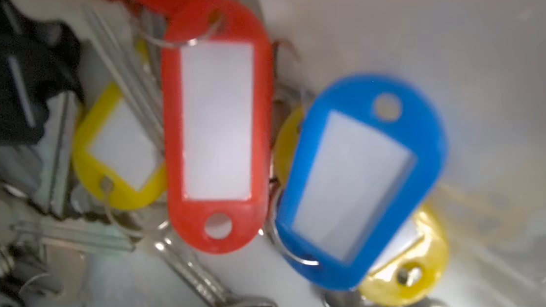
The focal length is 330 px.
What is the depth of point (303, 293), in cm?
8.8
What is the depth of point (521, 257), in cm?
8.4
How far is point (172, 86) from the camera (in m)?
0.063
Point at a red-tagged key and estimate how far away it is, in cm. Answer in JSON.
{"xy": [215, 74], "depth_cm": 6.2}
